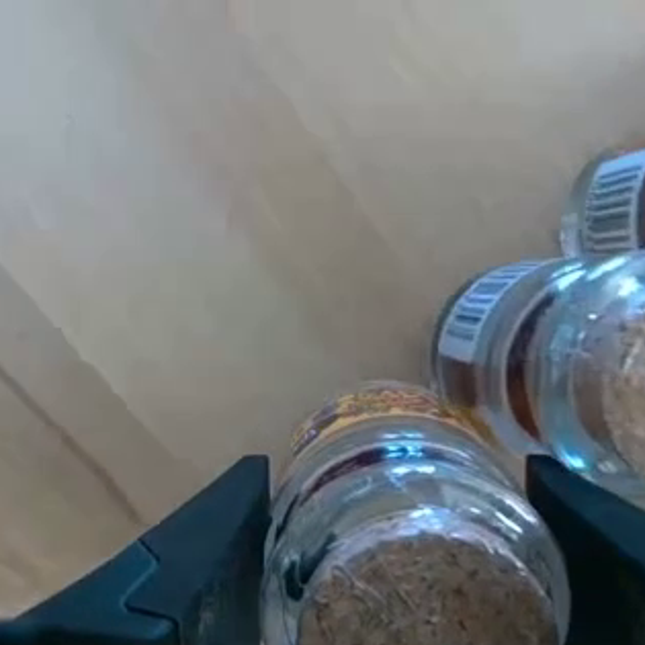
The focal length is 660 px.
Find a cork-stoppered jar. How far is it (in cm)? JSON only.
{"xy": [416, 553], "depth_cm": 6.9}
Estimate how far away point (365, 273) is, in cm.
14.3
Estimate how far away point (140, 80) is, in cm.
13.0
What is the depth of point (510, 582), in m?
0.070
